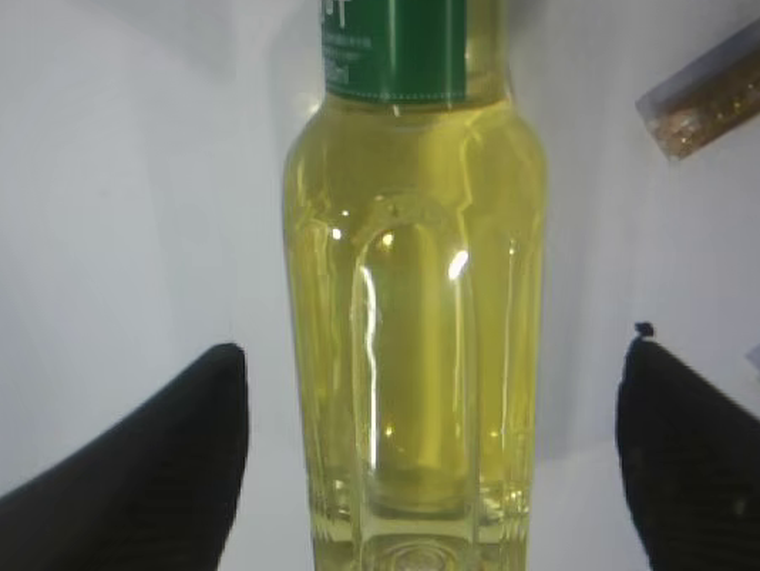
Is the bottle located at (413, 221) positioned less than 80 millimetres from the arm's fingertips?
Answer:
yes
